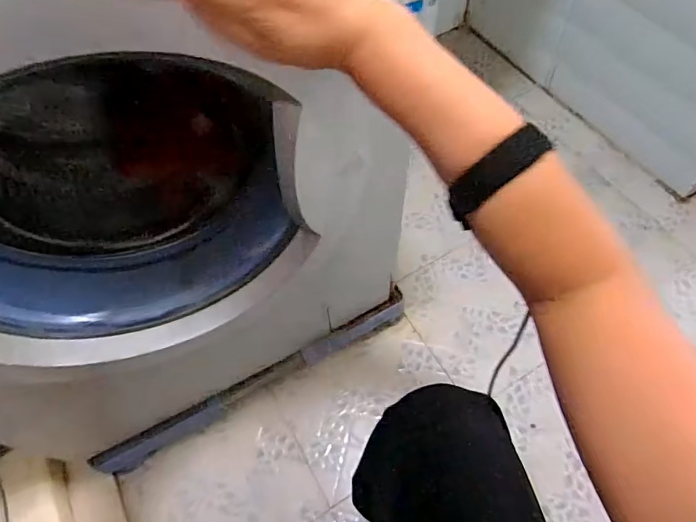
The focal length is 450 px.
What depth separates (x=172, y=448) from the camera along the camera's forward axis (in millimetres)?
828

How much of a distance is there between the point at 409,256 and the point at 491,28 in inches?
27.71

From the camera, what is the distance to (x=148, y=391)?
83.6cm

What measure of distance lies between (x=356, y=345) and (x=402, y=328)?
0.097 m

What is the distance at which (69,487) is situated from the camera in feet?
2.570

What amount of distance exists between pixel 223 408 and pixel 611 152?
0.973 m

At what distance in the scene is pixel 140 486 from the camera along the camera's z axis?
79.9 cm

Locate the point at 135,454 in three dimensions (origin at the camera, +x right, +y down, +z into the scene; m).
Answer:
(-0.371, 0.340, 0.819)

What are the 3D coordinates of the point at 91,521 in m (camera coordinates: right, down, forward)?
(-0.418, 0.426, 0.768)

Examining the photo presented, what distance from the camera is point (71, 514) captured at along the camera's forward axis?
76.3 cm

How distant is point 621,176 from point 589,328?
2.925 feet

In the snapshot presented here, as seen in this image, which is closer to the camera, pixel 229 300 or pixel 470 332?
pixel 229 300

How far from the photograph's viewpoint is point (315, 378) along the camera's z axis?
2.802 ft

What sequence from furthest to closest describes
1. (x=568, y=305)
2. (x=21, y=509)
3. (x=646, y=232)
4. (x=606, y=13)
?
(x=606, y=13) → (x=646, y=232) → (x=21, y=509) → (x=568, y=305)

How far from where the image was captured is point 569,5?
980 millimetres

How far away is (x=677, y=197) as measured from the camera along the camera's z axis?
0.974 m

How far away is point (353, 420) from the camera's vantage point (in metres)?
0.834

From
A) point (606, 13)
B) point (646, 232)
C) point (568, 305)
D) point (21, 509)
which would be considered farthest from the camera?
point (606, 13)

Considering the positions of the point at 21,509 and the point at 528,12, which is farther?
the point at 528,12

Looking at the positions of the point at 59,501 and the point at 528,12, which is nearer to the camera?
the point at 59,501

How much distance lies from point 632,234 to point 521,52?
0.557 m

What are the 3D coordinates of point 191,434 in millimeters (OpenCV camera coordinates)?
(-280, 313, 836)

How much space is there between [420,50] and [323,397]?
27.05 inches
